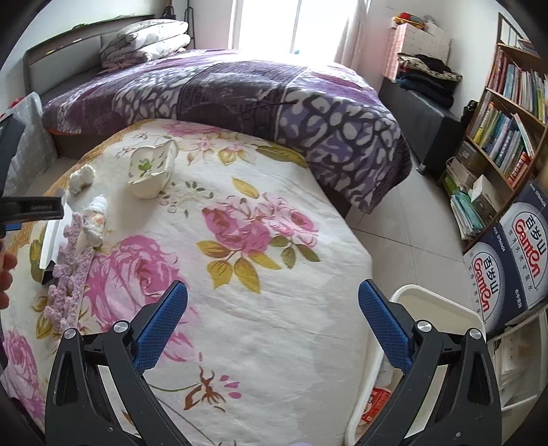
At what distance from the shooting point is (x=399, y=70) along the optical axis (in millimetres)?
1140

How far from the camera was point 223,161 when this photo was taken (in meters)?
0.326

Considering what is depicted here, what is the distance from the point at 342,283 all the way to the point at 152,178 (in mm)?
269

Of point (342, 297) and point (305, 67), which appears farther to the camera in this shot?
point (305, 67)

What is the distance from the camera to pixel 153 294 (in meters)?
0.185

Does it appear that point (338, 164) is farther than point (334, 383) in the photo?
Yes

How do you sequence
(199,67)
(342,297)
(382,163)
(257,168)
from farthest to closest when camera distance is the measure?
1. (199,67)
2. (382,163)
3. (257,168)
4. (342,297)

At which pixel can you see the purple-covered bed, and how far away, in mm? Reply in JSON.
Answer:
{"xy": [223, 86], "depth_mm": 404}

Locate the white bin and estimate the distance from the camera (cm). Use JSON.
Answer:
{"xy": [435, 309], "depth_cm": 21.5}

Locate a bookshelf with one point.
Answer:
[507,130]

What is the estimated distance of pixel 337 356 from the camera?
6.61 inches

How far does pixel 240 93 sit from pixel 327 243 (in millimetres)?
373

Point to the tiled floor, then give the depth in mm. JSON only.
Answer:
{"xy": [404, 226], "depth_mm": 675}

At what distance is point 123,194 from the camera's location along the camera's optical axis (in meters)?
0.262

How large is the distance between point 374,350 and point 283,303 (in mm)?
114

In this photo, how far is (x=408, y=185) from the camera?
2.831ft

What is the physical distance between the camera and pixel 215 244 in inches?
9.18

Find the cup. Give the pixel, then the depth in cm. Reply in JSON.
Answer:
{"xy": [151, 172], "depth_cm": 26.3}

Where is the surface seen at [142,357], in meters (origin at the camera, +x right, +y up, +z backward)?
(-0.050, -0.050, -0.057)

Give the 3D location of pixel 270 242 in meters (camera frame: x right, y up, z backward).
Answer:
(-0.004, -0.020, -0.243)

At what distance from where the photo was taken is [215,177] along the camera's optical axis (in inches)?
11.72
